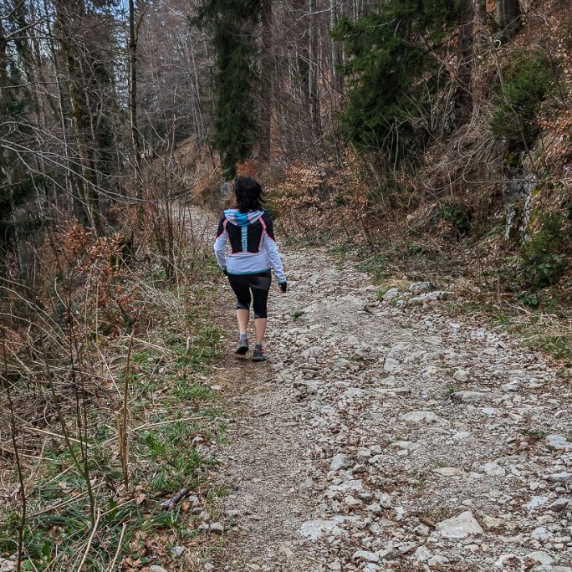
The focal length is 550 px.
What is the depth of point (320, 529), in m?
3.35
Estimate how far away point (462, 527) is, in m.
3.22
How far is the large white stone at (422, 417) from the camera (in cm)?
461.7
